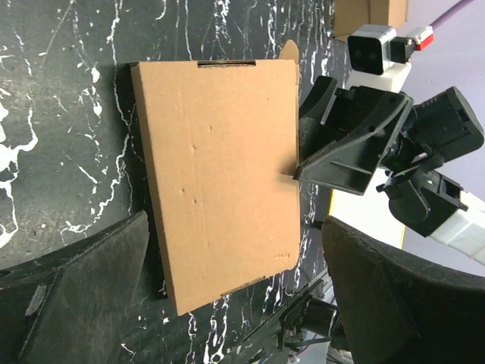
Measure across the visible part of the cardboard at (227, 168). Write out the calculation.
Real size ≈ 20.1 cm
Edges: (214, 62), (243, 286)
Size in pixels = √((243 - 214)² + (286 - 62)²) = 226 px
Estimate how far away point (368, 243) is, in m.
0.102
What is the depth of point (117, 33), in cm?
20.3
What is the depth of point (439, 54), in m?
0.664
